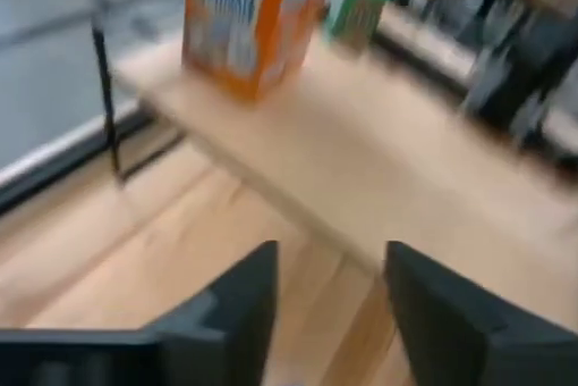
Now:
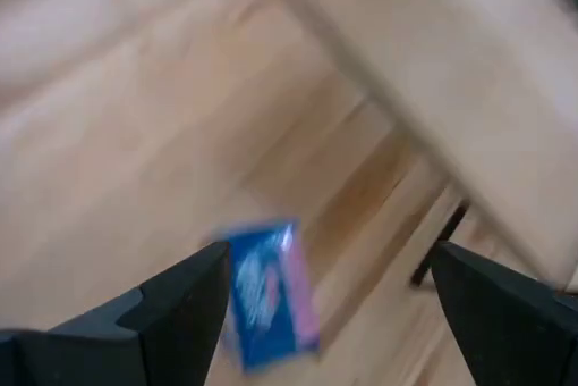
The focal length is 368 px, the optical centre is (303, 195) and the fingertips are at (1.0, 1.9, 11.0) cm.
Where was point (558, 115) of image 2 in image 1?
[511, 239]
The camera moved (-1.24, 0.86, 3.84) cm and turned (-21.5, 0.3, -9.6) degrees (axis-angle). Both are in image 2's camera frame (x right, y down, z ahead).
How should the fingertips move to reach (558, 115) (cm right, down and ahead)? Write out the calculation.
In image 1: (511, 239)
Lens distortion: small
Corrected for the turn = (511, 239) rotated by (21.5, -0.3, 9.6) degrees = (512, 134)
Parallax in x = 512 − 558 = -46 px
Pixels from centre = 512 − 303 = 209 px
Depth = (focal length × move right − pixels from centre × move ahead) / parallax = (368 × (-1.24) − 209 × 3.84) / (-46) = (-456.32 − 802.56) / (-46) = -1258.88 / (-46) = 27.4 cm
Right of the camera ≈ 19.2 cm
Down from the camera ≈ -6.0 cm
Offset = (right, down, depth) − fingertips = (19.2, -6.0, 27.4) − (1.0, 1.9, 11.0) = (18.2, -7.9, 16.4) cm
Is that point where the fingertips would close? no
